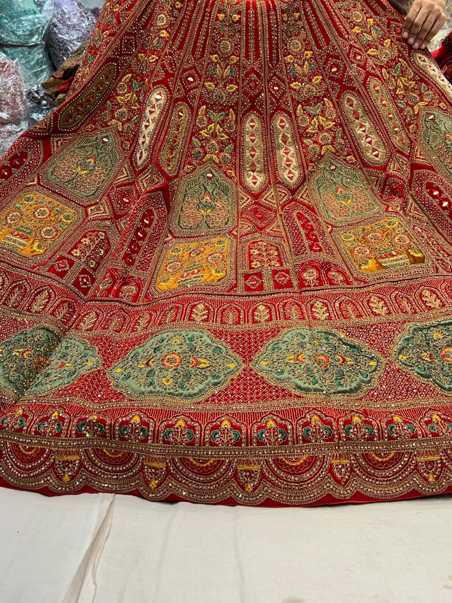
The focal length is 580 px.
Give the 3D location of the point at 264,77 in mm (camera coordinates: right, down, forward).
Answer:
(81, -470, 1180)

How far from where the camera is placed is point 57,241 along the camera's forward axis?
1013mm

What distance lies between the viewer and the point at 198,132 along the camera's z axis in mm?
1157

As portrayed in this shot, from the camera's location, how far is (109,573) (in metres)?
0.58

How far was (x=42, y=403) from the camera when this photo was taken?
31.2 inches

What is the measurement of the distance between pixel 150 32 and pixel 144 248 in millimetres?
470

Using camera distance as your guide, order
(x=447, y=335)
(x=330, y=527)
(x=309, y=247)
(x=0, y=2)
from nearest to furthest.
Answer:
1. (x=330, y=527)
2. (x=447, y=335)
3. (x=309, y=247)
4. (x=0, y=2)

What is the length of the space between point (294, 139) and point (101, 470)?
753 millimetres

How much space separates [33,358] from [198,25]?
0.75m

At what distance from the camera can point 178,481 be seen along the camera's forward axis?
719 millimetres

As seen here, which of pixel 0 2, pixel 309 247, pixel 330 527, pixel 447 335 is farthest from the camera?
pixel 0 2

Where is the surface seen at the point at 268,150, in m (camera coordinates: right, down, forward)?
(0.09, -0.31, 1.16)

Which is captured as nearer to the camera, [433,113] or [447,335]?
[447,335]

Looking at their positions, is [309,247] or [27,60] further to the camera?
[27,60]

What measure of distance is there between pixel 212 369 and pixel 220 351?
38mm

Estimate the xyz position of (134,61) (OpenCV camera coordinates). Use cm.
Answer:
(-19, -49, 116)

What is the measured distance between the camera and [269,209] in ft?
3.65

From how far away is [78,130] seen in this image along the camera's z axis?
1.13 meters

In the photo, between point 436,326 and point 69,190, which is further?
point 69,190

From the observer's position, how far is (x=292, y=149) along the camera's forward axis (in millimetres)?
1160

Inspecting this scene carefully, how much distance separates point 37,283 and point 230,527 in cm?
51

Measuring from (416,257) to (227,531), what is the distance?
0.57 metres

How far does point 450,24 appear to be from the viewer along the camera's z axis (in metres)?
2.17
